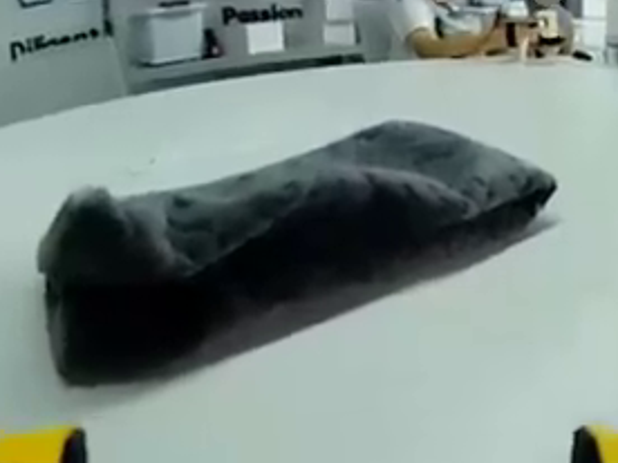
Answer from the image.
<question>Please tell me the depth of pixel (339, 358) as seen from the camera.</question>
<answer>approx. 22.6 centimeters</answer>
<question>Camera distance of pixel (1, 72)?</question>
<answer>approx. 195.3 centimeters</answer>
<question>I need to know: is pixel (605, 95) nearer the camera than pixel (274, 271) is?</question>
<answer>no</answer>
<question>Check whether the distance from the camera to pixel (332, 269) is below 10 centimeters.</question>
<answer>no</answer>
<question>Kindly provide the distance between pixel (339, 358) and pixel (332, 269).</question>
<answer>approx. 5.8 centimeters</answer>
<question>pixel (160, 227) or pixel (316, 327) nearer to camera</question>
<answer>pixel (160, 227)</answer>
<question>How far is pixel (316, 327) away from pixel (274, 271)?</question>
<answer>approx. 3.7 centimeters</answer>
